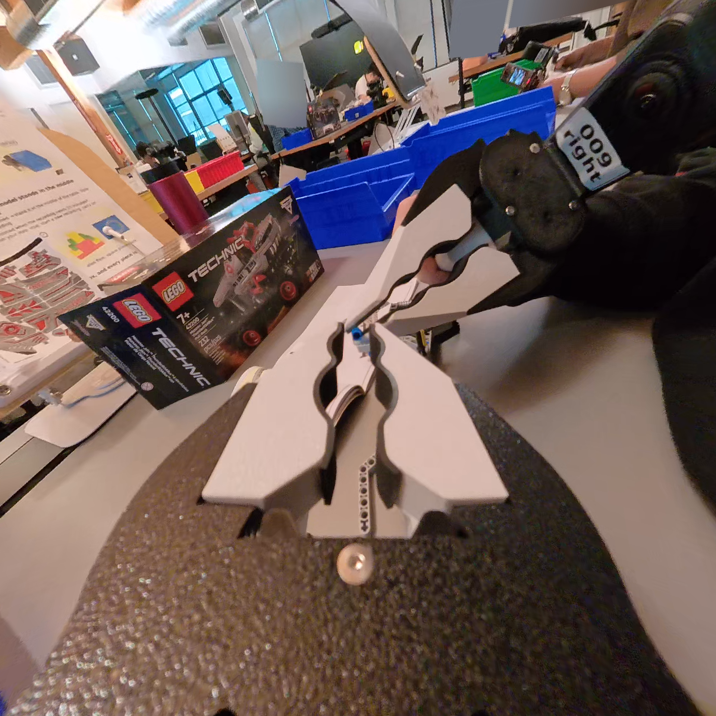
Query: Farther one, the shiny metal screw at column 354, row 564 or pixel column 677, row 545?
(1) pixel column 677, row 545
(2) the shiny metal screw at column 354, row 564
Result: (1) pixel column 677, row 545
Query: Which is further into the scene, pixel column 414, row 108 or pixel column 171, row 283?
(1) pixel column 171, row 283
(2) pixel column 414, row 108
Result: (2) pixel column 414, row 108
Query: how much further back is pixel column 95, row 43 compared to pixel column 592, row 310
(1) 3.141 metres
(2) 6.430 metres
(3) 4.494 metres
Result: (3) 4.494 metres
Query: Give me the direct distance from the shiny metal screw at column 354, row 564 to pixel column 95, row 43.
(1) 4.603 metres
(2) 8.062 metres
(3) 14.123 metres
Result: (2) 8.062 metres
